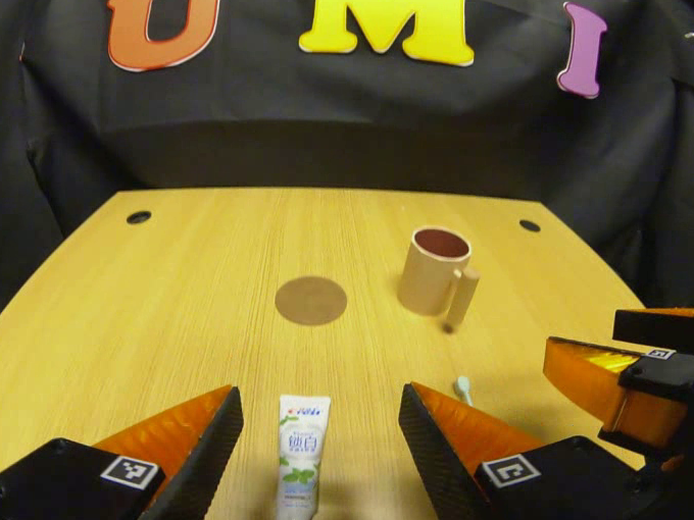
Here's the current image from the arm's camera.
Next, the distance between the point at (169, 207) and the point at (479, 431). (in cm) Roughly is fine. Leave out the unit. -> 63
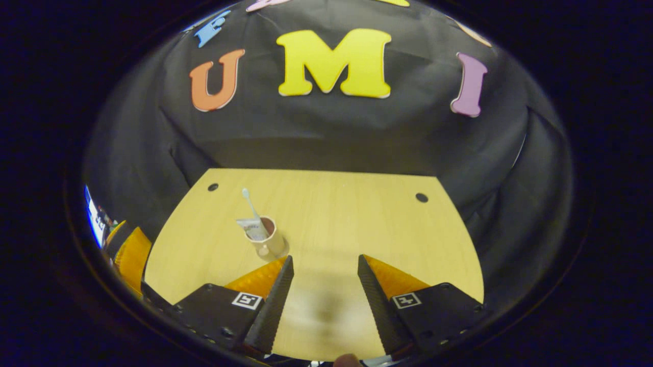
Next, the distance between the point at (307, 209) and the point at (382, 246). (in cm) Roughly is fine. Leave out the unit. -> 23
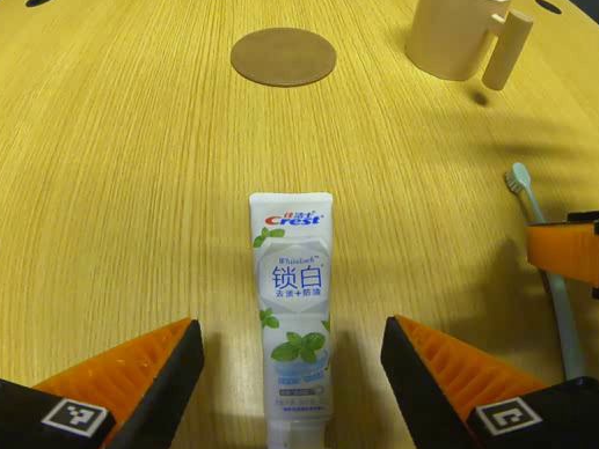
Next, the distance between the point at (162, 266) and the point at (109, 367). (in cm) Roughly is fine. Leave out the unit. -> 9
